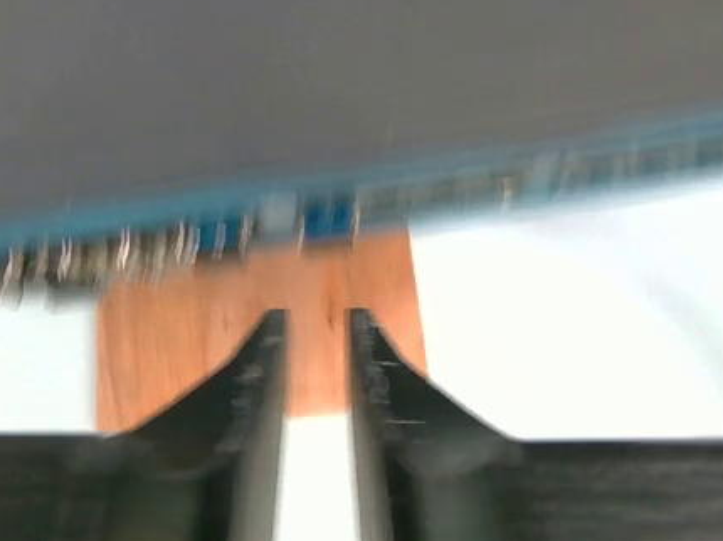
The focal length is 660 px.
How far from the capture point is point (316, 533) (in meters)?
0.42

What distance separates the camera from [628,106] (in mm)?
144

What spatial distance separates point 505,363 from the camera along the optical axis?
445 millimetres

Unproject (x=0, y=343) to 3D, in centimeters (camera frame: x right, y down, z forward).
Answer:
(-25.7, 5.2, 45.2)

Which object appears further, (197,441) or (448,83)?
(448,83)

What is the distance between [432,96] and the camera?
0.481 feet

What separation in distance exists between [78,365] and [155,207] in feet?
1.14

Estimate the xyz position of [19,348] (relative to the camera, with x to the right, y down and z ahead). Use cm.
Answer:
(-24.2, 5.6, 45.1)

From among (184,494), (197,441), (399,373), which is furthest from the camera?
(399,373)

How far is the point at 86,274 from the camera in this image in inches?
6.15

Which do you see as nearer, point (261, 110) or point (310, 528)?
point (261, 110)

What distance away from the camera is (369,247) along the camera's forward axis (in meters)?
0.46

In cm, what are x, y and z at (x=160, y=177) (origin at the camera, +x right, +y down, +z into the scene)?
(-4.5, -2.1, 14.5)

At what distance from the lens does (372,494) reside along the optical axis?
0.234 ft

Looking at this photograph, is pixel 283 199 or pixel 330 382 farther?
pixel 330 382

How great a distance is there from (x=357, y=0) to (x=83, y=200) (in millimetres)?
79

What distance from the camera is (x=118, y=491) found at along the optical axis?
0.113 feet

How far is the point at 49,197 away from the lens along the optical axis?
14.5 centimetres

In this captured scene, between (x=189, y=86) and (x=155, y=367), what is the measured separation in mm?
325

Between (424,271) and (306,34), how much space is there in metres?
0.32

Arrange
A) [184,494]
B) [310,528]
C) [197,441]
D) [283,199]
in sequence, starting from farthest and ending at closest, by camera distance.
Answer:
[310,528]
[283,199]
[197,441]
[184,494]

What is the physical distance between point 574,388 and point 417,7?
1.126 feet
